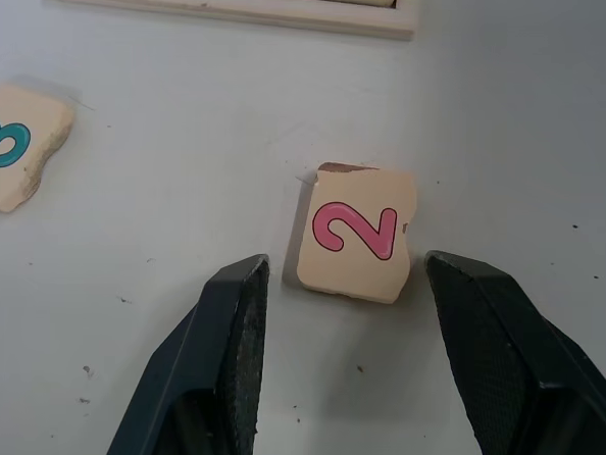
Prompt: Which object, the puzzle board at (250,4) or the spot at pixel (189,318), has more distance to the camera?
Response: The puzzle board at (250,4)

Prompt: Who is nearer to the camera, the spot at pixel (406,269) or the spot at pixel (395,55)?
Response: The spot at pixel (406,269)

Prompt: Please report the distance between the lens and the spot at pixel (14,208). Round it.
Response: Around 11 cm

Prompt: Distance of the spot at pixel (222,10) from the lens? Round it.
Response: Around 13 cm

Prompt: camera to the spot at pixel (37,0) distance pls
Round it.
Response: Around 13 cm

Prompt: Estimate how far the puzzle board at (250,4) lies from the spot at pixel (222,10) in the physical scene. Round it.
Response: Around 1 cm

